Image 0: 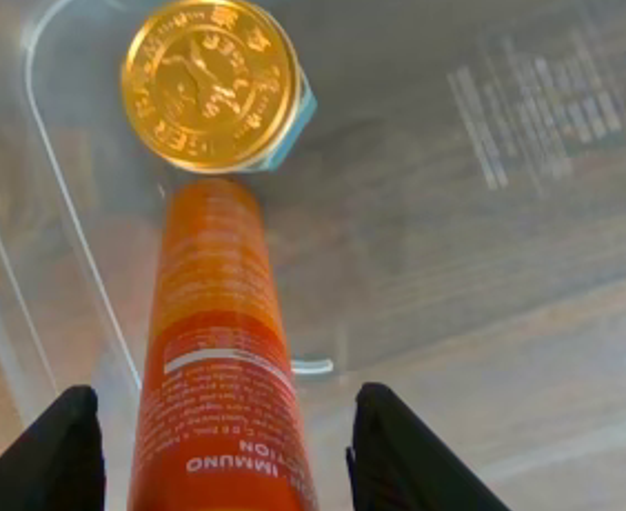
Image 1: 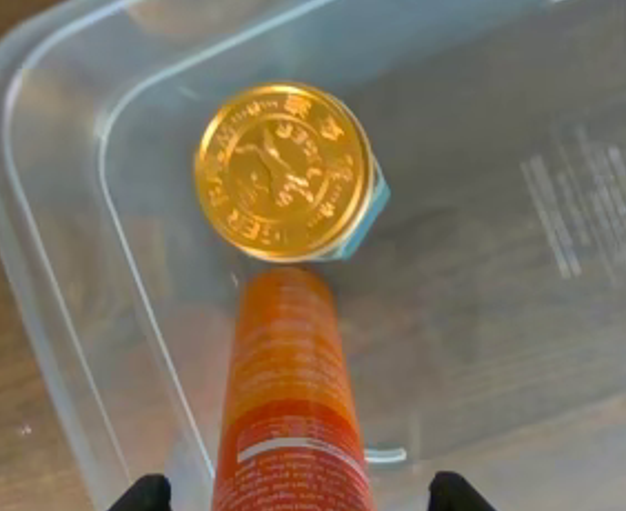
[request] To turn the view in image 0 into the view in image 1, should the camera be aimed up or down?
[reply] up
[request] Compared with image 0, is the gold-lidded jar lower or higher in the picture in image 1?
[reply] lower
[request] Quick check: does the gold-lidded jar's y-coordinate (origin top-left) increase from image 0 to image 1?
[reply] yes
